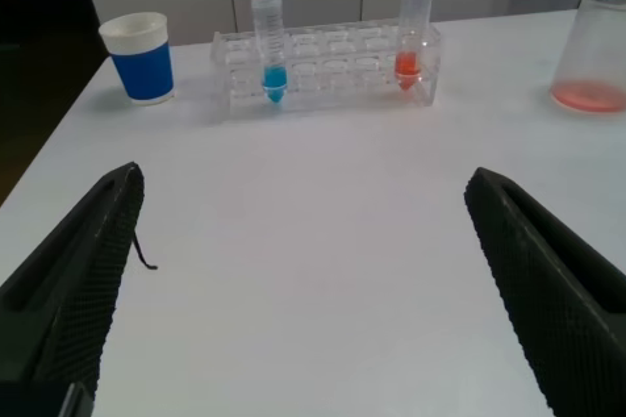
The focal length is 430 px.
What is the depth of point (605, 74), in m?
0.40
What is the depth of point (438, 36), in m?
0.43
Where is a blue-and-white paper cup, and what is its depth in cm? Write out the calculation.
Location: (130, 32)
Edge pixels: (131, 13), (141, 103)
Apparent span = √((141 − 131)² + (103 − 13)²) = 91 px
Physical span ≈ 10.7 cm
Distance = focal length × physical span ÷ apparent span = 430 × 10.7 ÷ 91 = 50.6 cm
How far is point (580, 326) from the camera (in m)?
0.07
